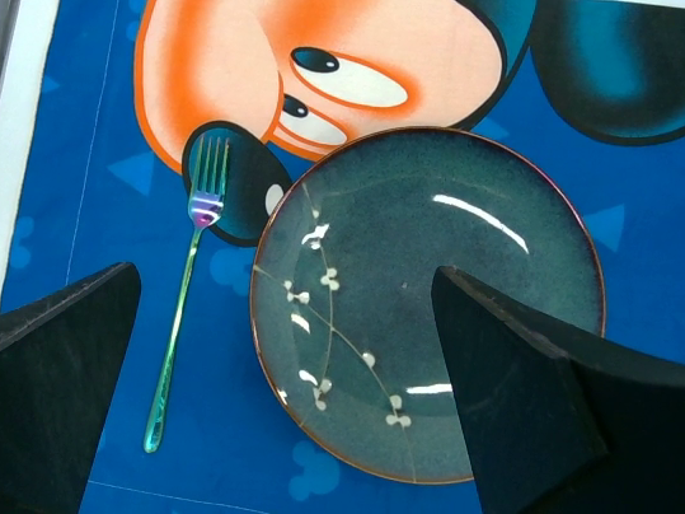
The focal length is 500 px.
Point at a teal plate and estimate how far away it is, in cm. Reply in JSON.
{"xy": [403, 202], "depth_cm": 32.2}
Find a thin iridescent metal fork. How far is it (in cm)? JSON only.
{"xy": [209, 182], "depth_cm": 33.6}
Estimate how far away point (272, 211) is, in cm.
30.8
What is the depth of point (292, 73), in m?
0.341
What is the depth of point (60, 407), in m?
0.102
